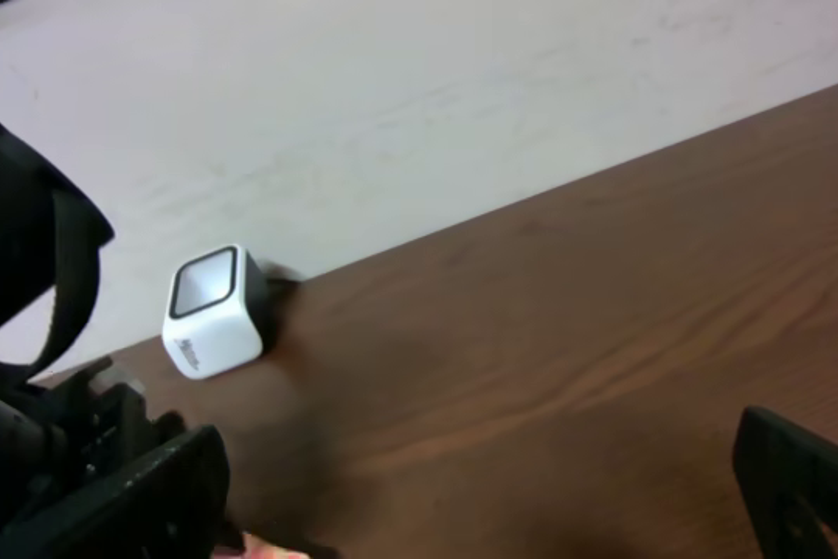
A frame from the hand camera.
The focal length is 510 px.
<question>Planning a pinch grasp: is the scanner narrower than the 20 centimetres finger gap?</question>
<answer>Yes</answer>
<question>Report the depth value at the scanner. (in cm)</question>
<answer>47.9</answer>
